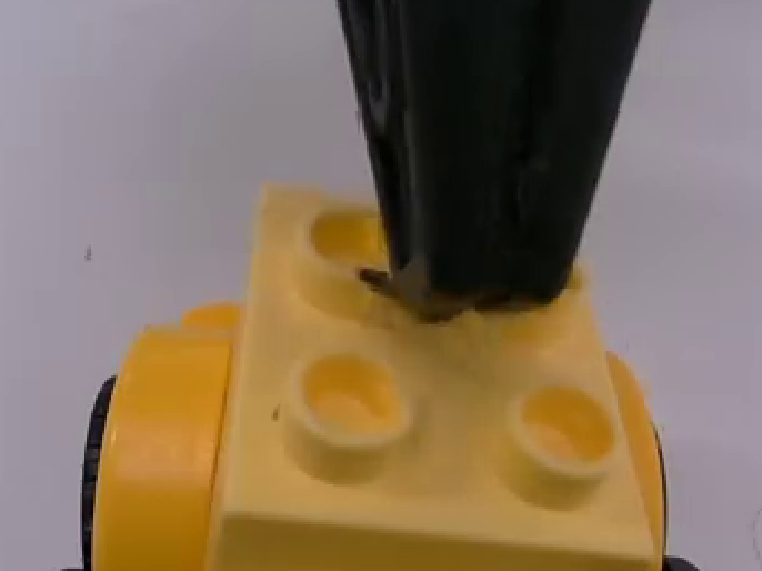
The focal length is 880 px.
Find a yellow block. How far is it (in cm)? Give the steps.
Pixel: (420, 476)
Edge pixels: (229, 401), (628, 448)
Size in the image = sqrt((628 - 229)^2 + (448 - 401)^2) = 402 px
Actual size ≈ 3.2 cm
Distance = focal length * actual size / size in the image = 880 * 3.2 / 402 = 7.0 cm
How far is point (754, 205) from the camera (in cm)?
16.1
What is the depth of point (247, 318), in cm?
7.8
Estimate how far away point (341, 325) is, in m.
0.078
